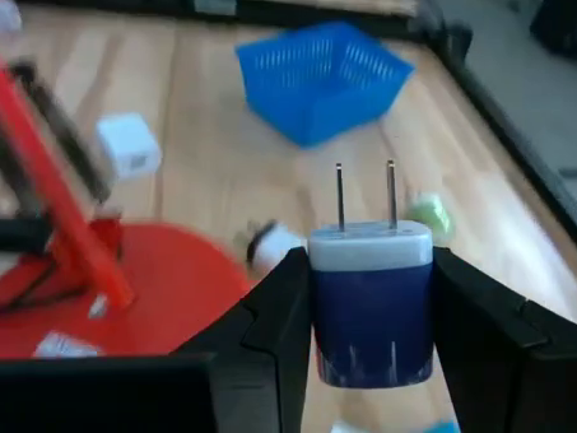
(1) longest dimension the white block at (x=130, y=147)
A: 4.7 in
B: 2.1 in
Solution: B
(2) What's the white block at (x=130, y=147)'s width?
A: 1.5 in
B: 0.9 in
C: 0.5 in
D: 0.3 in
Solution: A
